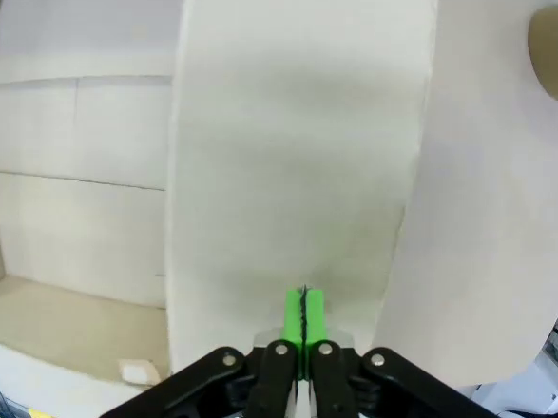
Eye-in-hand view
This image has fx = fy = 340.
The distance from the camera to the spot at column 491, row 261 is 313 millimetres.
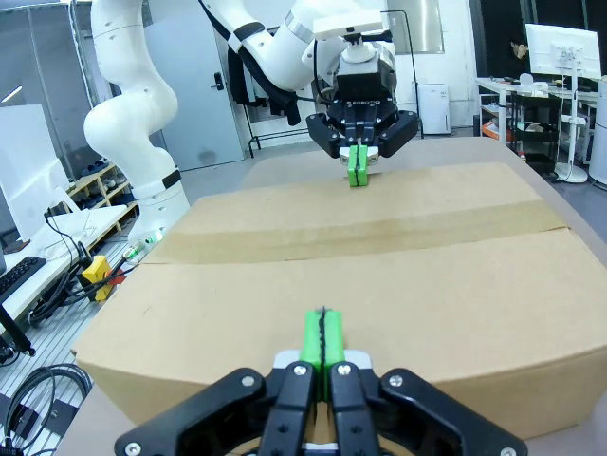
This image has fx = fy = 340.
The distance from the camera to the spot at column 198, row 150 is 3839 millimetres.
